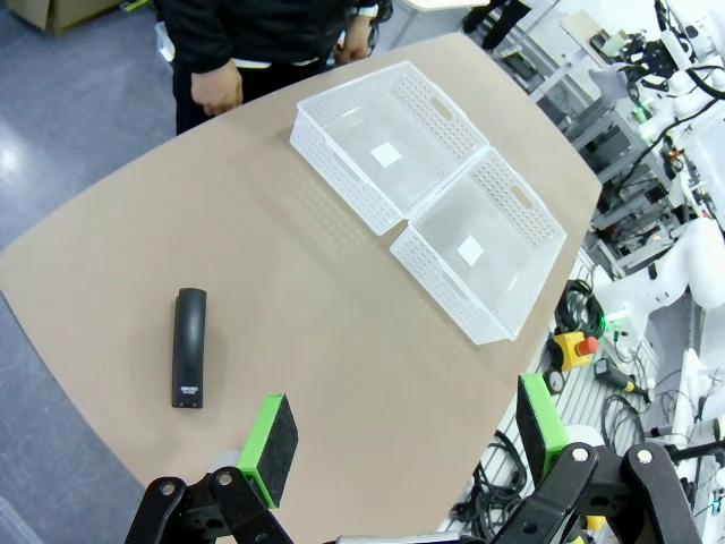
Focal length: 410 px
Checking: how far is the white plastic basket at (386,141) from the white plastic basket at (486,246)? 0.244 m.
